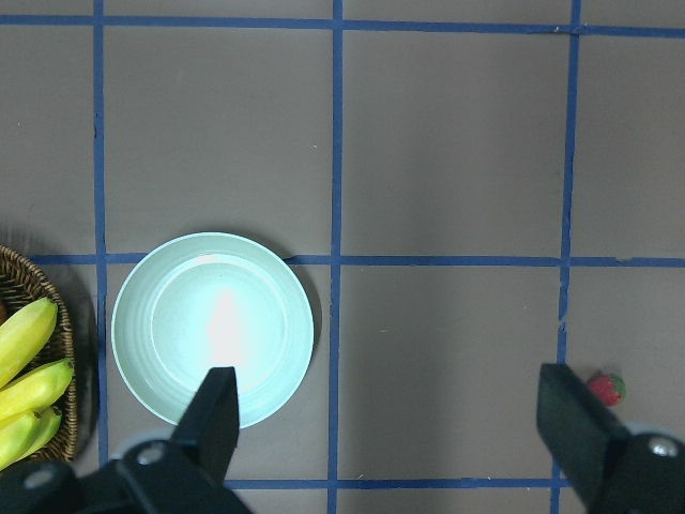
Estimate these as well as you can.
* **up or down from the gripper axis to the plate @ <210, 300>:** down
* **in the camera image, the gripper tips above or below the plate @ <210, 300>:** below
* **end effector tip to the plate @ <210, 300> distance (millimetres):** 382
